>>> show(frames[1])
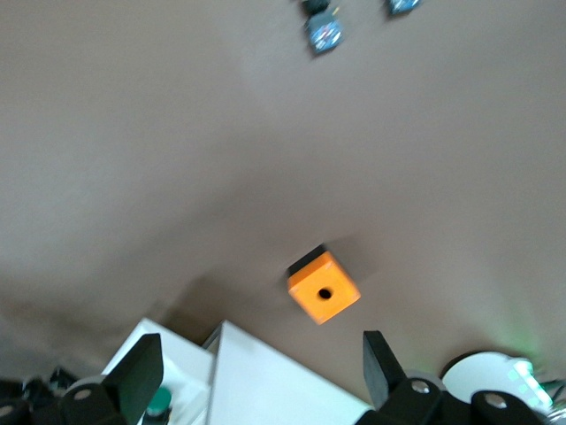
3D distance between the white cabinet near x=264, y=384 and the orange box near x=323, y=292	0.158m.
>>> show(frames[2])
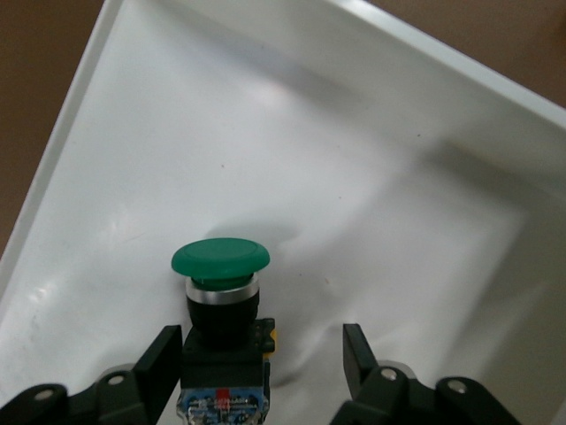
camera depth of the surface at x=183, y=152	0.201m.
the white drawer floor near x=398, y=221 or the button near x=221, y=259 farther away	The white drawer floor.
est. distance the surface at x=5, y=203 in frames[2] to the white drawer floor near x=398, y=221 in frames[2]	0.255m.
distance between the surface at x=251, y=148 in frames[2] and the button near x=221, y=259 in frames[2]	0.081m.
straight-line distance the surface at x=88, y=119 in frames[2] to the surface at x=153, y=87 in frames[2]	0.044m.
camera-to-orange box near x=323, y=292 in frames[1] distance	0.501m.
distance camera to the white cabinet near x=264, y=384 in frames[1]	0.495m.
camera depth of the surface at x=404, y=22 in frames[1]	0.433m.
